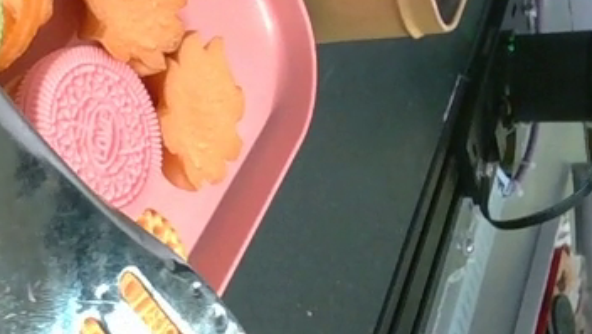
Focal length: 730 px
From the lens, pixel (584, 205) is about 80.6 cm away.
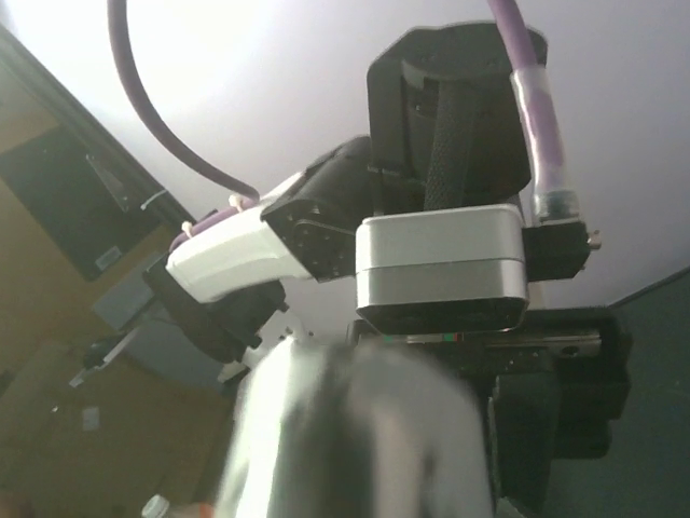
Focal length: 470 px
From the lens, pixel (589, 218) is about 64.3 cm away.
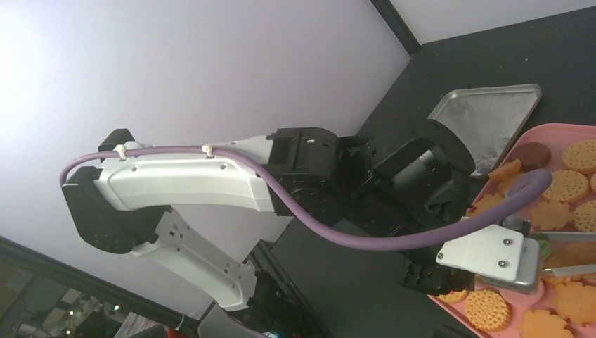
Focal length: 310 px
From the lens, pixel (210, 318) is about 78.5 cm away.
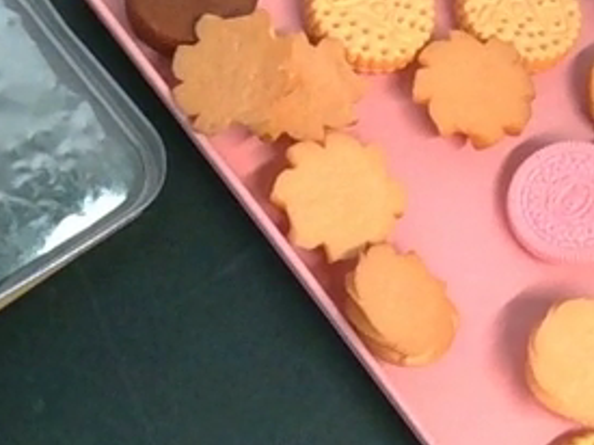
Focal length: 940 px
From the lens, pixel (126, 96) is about 31.0 cm away.
